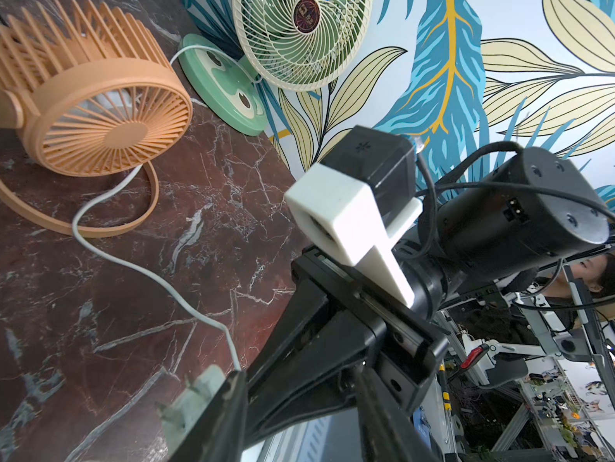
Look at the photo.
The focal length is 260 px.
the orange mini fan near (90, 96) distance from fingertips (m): 0.210
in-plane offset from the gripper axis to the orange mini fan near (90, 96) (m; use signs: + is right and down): -0.140, -0.085
